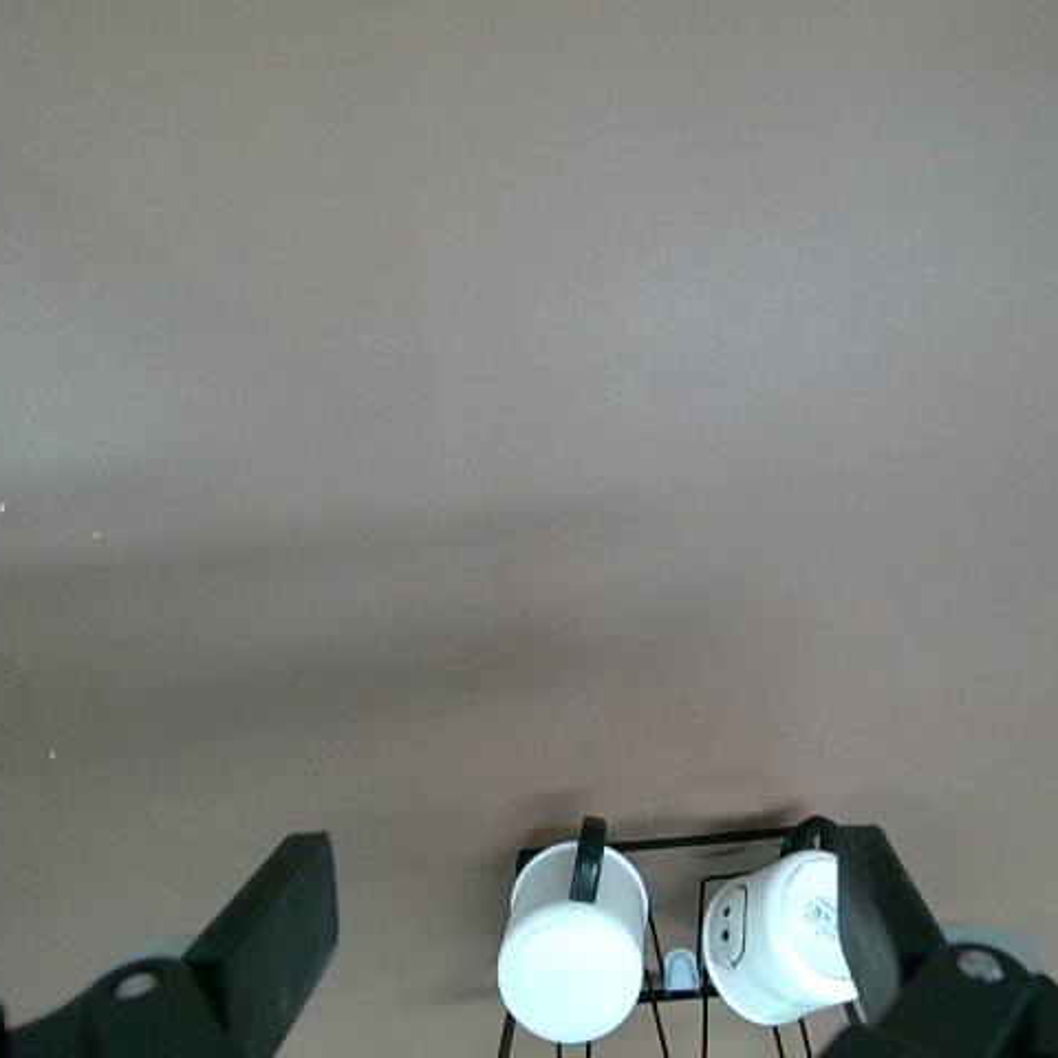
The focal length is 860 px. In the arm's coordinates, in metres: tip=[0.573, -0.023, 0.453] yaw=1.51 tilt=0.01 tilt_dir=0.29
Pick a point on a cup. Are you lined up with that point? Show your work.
Cup: at (574, 946)
Where the gripper would land: (620, 534)
Gap right in the image ≈ -0.030 m
Gap up in the image ≈ -0.222 m
Image right, in the arm's axes = (cos(yaw), sin(yaw)) = (cos(1.51), sin(1.51)) = (0.061, 0.998)
Image up, in the arm's axes = (-sin(yaw), cos(yaw)) = (-0.998, 0.061)
Move = gap right · image right + gap up · image up = -0.030 · (0.061, 0.998) + (-0.222) · (-0.998, 0.061) = (0.220, -0.043) m
Target = tip + move = (0.573, -0.023) + (0.220, -0.043) = (0.793, -0.066) m
Distance to move = √(0.220² + (-0.043)²) = 0.224 m
Lined up (within 0.02 m)? 0.224 ≥ 0.02, so no
